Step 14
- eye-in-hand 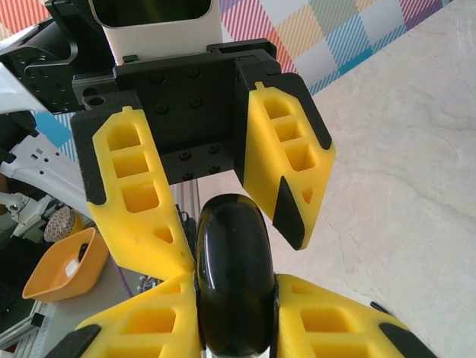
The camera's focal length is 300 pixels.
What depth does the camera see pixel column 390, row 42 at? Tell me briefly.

It's roughly 72.0cm from the lens.

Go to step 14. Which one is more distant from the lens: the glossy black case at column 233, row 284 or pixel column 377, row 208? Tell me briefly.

The farther one is pixel column 377, row 208.

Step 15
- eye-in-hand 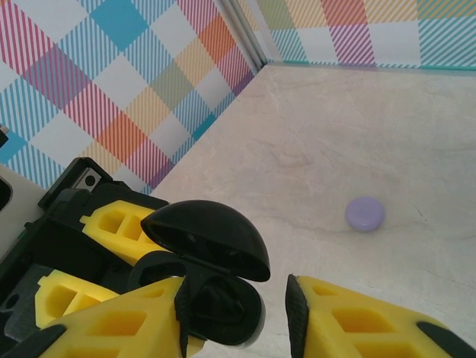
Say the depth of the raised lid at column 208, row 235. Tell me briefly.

Looks like 9.2cm.

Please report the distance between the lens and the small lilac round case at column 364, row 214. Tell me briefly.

The camera is 40.6cm from the small lilac round case at column 364, row 214.

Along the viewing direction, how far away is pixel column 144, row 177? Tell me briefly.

75.5cm.

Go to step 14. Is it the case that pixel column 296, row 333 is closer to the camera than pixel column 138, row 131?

Yep

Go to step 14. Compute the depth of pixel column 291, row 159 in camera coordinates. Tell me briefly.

Looks like 11.4cm.

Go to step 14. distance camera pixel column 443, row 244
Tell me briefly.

The depth is 34.6cm.

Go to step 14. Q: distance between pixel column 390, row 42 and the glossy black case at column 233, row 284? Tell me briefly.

About 82.6cm apart.

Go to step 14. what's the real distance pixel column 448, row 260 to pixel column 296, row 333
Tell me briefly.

About 35.9cm, straight-line.

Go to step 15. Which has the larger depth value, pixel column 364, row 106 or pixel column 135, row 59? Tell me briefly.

Farther: pixel column 135, row 59

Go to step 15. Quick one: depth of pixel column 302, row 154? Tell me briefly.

It's roughly 54.9cm from the lens.

